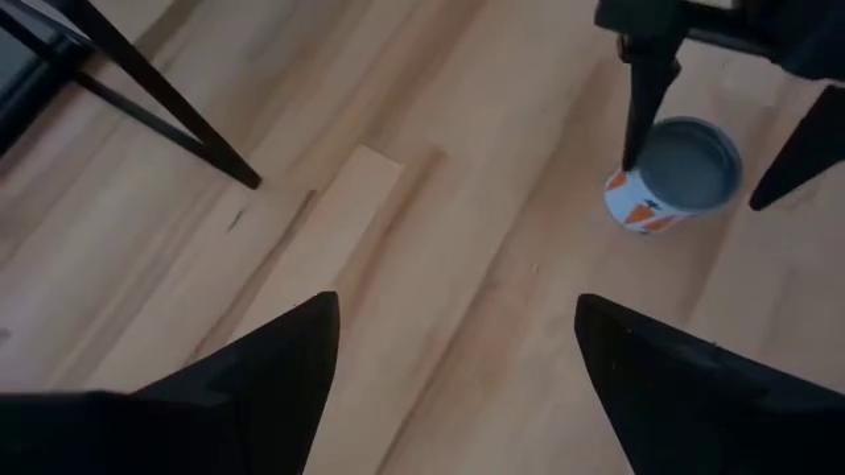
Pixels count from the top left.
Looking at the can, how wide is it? 5.5 cm.
